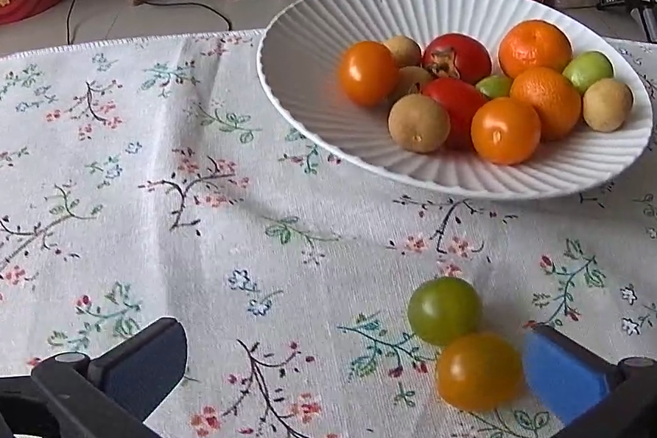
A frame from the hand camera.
What's the grasp width for the small brown round fruit at (418,124)?
A: 5.7 cm
B: 12.2 cm
C: 2.7 cm
-> C
Can you tell how far the floral cloth at (83,193) is from the camera?
A: 44.8 cm
B: 24.4 cm
C: 13.3 cm
D: 82.3 cm
-> B
For this photo, is the green fruit at (443,307) or the small brown round fruit at (418,124) closer to the camera?
A: the small brown round fruit
B: the green fruit
-> B
dist the floral cloth at (83,193) to the orange fruit at (546,90)?
A: 11.8 cm
B: 6.1 cm
C: 22.6 cm
-> C
